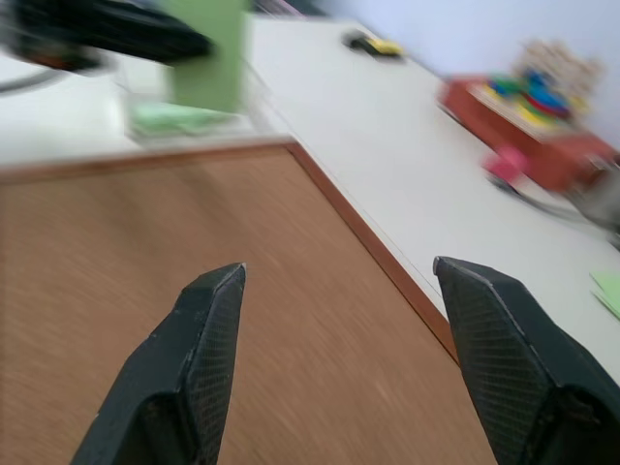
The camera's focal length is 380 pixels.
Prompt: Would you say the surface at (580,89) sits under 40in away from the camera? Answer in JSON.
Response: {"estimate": true}

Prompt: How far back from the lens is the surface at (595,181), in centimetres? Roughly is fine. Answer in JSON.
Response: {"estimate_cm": 47}

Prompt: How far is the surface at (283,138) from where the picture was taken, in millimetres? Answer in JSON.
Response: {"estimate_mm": 450}

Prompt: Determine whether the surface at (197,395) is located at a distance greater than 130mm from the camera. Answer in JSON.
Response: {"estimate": false}

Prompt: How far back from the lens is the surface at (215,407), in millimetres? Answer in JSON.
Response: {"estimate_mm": 73}

